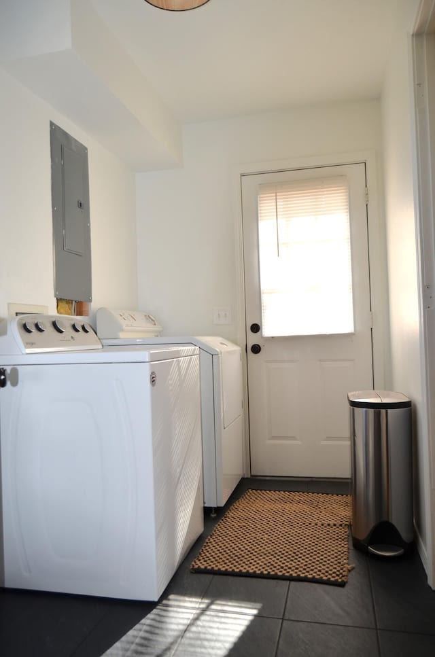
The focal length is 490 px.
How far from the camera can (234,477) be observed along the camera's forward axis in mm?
2852

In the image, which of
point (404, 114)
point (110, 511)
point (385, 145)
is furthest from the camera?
point (385, 145)

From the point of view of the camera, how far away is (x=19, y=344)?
183 cm

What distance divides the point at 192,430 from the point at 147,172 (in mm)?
2078

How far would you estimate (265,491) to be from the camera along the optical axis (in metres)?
2.95

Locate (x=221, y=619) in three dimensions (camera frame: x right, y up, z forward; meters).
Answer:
(0.01, -0.97, 1.62)

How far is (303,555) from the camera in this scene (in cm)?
206

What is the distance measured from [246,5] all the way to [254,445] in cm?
248

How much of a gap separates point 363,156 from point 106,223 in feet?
5.59

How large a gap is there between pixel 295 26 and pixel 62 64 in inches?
45.0

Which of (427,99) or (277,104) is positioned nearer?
(427,99)

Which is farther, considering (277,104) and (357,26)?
(277,104)

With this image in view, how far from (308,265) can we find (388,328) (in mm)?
639

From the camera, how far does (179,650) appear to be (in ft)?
4.77

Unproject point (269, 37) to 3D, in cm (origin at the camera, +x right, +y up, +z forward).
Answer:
(26, 147, 246)

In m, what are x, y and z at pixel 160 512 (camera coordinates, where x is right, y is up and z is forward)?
(-0.20, -0.66, 1.74)

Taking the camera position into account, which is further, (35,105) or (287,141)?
(287,141)

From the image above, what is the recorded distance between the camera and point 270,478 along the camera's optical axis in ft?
10.6

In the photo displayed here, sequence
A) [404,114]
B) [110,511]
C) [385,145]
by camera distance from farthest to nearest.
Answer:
[385,145] > [404,114] > [110,511]

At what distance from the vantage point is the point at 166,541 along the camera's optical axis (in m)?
1.79

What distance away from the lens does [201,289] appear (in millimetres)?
3375

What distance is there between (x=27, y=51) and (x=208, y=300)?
1.81 meters

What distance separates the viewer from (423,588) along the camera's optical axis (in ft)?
5.81
